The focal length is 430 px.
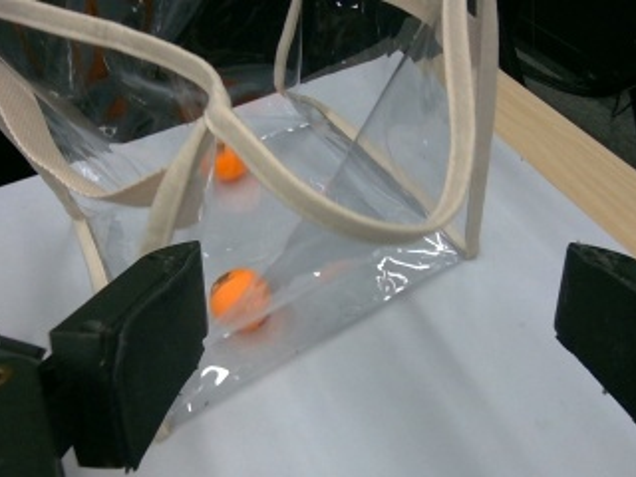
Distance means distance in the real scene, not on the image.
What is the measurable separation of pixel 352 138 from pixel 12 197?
30.4 centimetres

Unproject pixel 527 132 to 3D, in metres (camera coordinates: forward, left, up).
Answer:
(0.423, -0.212, 0.108)

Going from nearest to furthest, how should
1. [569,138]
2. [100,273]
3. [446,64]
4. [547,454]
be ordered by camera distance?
[446,64], [547,454], [100,273], [569,138]

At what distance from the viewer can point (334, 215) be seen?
12.9 cm

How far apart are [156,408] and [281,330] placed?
8.93 inches

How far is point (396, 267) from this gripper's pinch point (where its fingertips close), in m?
0.212

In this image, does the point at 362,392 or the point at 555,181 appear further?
the point at 555,181

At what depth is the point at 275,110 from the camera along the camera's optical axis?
0.404m

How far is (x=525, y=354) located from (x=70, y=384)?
0.899ft

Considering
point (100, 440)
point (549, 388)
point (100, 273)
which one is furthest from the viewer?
point (100, 273)

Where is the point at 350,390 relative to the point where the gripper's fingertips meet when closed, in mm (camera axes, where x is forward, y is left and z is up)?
(157, -5, -88)

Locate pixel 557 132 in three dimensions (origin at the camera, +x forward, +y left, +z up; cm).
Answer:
(42.0, -24.2, 10.8)

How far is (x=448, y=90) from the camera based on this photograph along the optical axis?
6.30 inches

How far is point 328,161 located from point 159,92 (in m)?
0.148

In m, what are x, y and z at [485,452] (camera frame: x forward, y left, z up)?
(0.240, -0.096, -0.122)

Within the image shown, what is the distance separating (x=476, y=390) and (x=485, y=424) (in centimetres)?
2.0

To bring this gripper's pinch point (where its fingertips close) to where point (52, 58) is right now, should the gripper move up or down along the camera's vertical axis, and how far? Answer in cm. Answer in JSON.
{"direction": "up", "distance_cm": 10.4}

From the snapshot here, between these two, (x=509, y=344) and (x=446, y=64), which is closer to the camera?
(x=446, y=64)

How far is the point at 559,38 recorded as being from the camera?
138.5 cm

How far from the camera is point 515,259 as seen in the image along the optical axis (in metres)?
0.313

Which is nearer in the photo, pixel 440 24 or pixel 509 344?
pixel 440 24

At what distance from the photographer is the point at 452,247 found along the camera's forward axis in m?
0.325

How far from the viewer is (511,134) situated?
422mm

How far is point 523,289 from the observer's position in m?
0.298

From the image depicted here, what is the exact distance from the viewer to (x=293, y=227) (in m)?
0.348

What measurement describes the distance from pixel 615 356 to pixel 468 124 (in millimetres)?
101

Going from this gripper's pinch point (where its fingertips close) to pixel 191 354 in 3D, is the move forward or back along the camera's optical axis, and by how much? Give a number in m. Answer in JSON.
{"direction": "back", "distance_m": 0.025}
